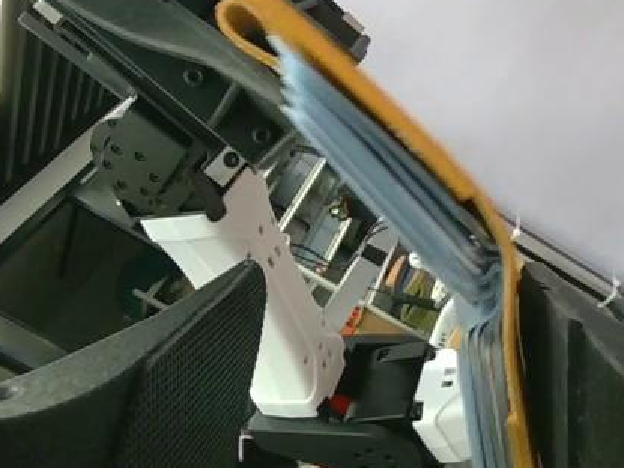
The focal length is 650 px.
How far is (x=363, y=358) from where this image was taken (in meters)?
0.49

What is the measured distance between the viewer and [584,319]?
10.1 centimetres

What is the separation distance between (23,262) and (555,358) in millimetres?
4639

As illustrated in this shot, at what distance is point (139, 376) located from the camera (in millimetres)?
90

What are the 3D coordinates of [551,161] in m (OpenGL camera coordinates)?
(0.254, 0.076, -0.654)

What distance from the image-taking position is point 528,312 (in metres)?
0.13

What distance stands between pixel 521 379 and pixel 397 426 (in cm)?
33.2

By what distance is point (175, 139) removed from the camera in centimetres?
32.8

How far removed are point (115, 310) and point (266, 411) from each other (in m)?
4.15

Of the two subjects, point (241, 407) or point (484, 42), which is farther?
point (484, 42)

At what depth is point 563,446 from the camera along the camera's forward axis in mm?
106

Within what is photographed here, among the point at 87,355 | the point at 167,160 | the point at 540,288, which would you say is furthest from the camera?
the point at 167,160

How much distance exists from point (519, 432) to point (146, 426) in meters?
0.06

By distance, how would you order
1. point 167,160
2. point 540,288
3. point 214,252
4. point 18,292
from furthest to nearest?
point 18,292 > point 214,252 > point 167,160 > point 540,288

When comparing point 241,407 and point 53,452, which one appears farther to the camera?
point 241,407

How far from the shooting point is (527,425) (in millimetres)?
116

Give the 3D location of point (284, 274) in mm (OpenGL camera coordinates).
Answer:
(-15, -25, -421)

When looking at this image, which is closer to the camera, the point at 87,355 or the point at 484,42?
the point at 87,355

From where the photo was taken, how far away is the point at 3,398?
8.0cm

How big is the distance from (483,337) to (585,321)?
0.075ft

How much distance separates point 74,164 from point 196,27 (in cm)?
459.0

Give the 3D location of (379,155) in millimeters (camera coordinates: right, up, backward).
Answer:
(13, 14, -117)

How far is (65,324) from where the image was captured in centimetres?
431.2
